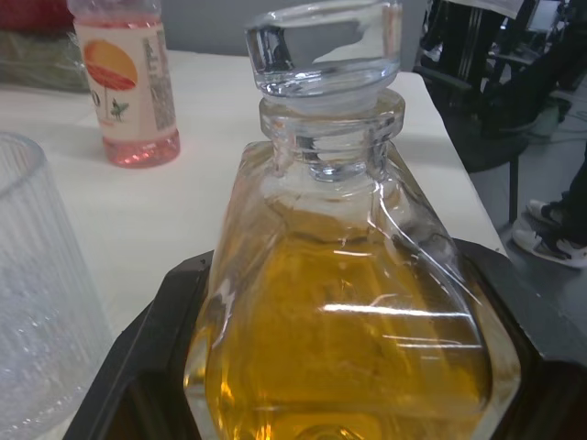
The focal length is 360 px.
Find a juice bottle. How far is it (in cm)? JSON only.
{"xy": [121, 36], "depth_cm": 24.4}
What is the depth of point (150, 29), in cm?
25.1
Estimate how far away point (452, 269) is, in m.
0.069
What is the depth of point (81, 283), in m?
0.131
